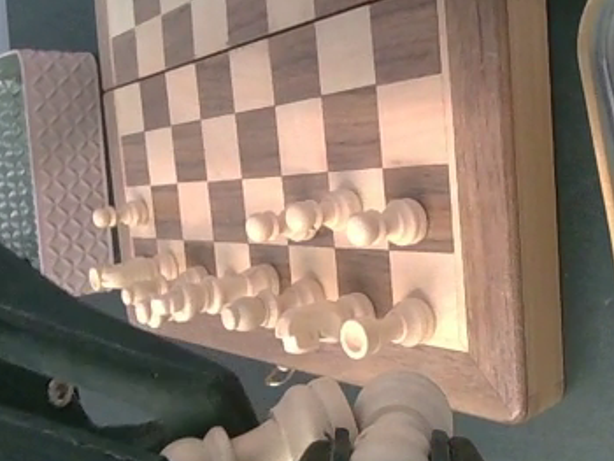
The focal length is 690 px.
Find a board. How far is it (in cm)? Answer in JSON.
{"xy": [388, 86], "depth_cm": 23.9}
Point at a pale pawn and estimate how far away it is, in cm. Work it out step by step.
Position in the image: (407, 323)
Edge pixels: (342, 348), (434, 313)
Apparent span = sqrt((434 - 342)^2 + (348 - 313)^2) = 98 px
Actual span: about 3.4 cm
Distance from the camera = focal length * actual span / apparent span = 690 * 3.4 / 98 = 23.9 cm
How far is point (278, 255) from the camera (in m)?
0.300
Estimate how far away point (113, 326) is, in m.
0.109
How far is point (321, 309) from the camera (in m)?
0.248
